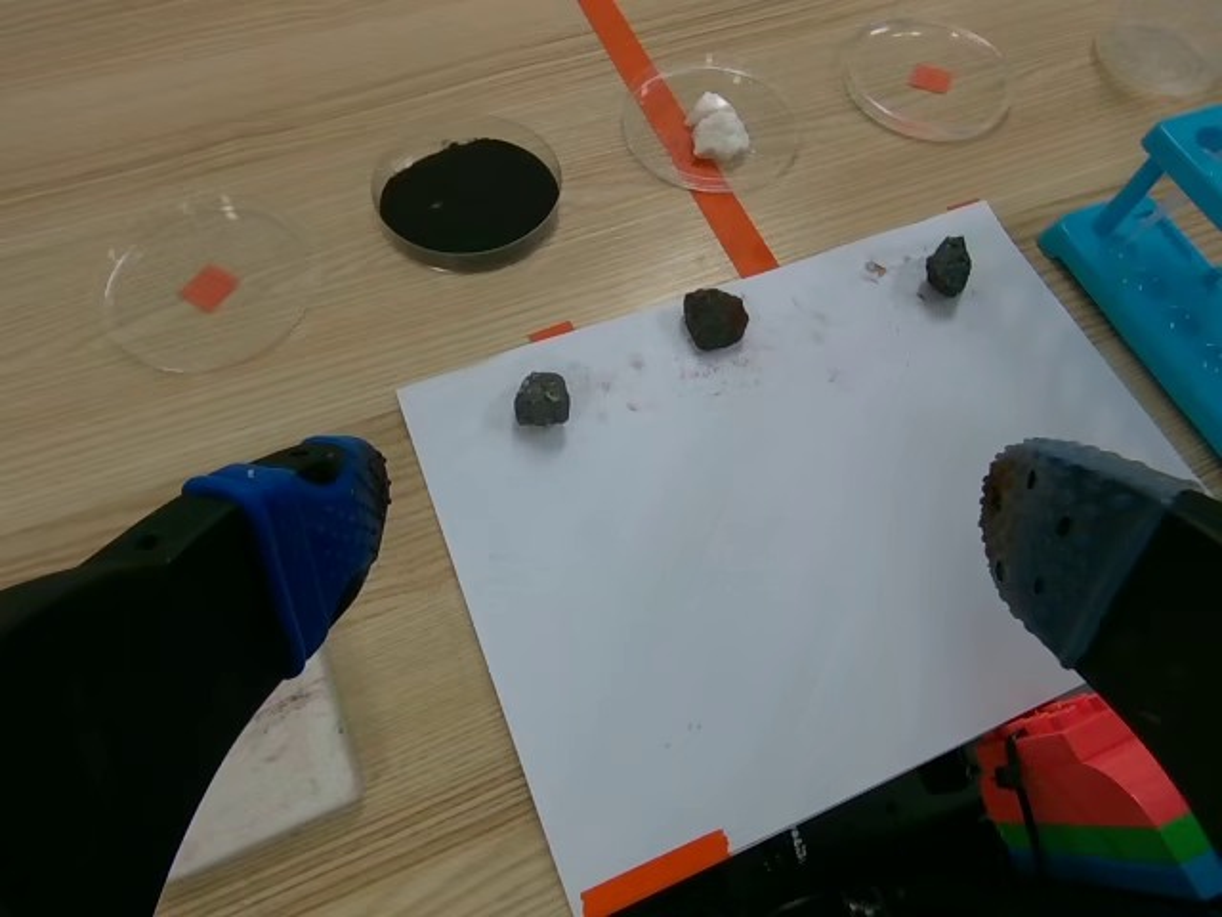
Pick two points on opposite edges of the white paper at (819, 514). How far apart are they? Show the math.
Physical size ≈ 21.3 cm
Opposite edges: (739, 281), (908, 769)
Size in the image = √((908 − 739)² + (769 − 281)²) = 516 px
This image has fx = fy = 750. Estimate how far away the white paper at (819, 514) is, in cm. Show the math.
Distance from the camera = focal length × physical size / size in the image = 750 × 21.3 / 516 = 31.0 cm
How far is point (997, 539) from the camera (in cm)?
10.4
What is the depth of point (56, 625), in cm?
6.1
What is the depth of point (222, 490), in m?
0.083
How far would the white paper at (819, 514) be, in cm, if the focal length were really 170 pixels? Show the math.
Distance from the camera = focal length × physical size / size in the image = 170 × 21.3 / 516 = 7.0 cm
